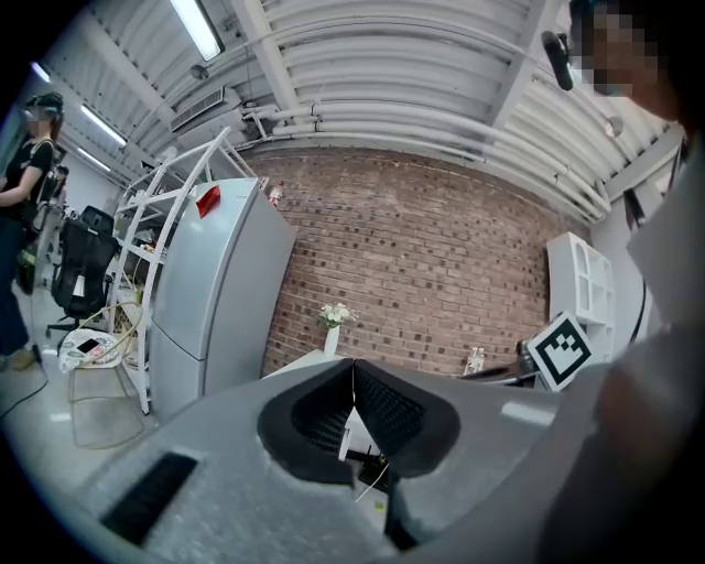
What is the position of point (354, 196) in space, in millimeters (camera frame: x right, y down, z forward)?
(7, -665, 1279)

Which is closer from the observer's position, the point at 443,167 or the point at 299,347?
the point at 299,347

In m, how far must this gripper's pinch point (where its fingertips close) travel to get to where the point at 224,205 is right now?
0.900

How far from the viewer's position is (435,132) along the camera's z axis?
40.62 inches

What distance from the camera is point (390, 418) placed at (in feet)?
0.228

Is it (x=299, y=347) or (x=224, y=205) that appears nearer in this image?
(x=224, y=205)

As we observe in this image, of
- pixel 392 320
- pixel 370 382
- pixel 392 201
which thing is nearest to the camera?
pixel 370 382

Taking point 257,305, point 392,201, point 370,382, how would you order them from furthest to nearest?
point 392,201, point 257,305, point 370,382

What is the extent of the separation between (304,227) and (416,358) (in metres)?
1.261

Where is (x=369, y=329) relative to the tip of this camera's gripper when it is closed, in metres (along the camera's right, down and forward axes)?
(0.099, 0.289, 0.950)

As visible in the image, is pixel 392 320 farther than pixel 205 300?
Yes

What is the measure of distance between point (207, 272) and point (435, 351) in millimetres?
1334

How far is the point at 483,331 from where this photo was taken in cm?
96.9

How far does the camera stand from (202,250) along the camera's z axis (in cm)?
59.6

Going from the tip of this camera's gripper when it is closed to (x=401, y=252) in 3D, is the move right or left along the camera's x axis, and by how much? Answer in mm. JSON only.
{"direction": "right", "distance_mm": 333}

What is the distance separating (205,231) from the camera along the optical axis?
2.017 ft

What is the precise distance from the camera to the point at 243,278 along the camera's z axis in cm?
74.1

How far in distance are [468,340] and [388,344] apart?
56.7 cm

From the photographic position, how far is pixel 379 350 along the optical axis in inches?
40.33

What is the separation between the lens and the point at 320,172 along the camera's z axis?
137.9 centimetres

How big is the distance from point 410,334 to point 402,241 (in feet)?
2.118

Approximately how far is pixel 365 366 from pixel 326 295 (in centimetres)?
106.1

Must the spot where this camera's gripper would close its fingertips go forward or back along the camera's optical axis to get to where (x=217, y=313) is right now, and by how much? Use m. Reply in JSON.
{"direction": "forward", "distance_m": 0.494}

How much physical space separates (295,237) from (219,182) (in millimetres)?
612

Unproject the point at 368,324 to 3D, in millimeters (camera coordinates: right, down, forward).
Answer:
(100, 307, 1068)

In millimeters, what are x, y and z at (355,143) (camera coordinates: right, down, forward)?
(20, -1353, 1409)

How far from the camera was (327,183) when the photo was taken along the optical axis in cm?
133.8
